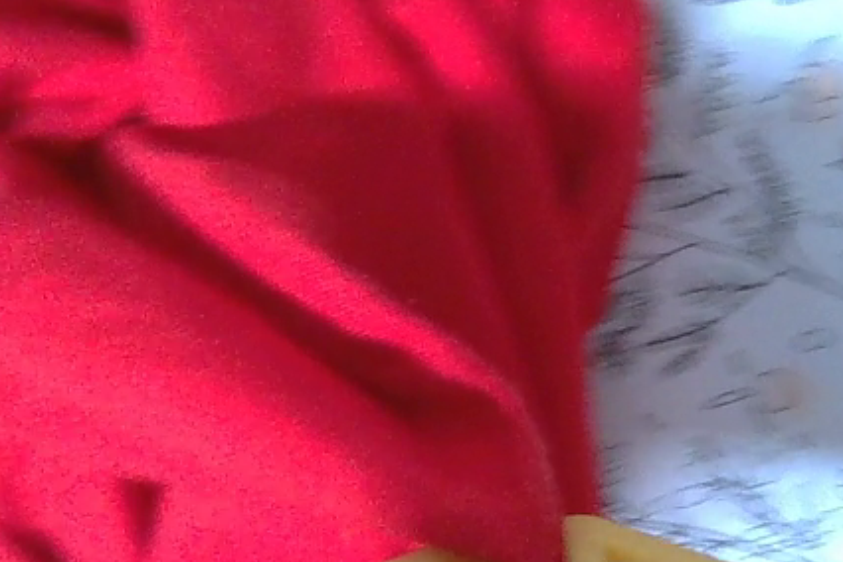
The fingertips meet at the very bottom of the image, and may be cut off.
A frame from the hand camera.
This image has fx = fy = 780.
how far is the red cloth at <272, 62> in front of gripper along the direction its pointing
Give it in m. 0.086
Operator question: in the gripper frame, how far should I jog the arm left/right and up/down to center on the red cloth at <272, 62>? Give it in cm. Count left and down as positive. [+5.3, -4.2]
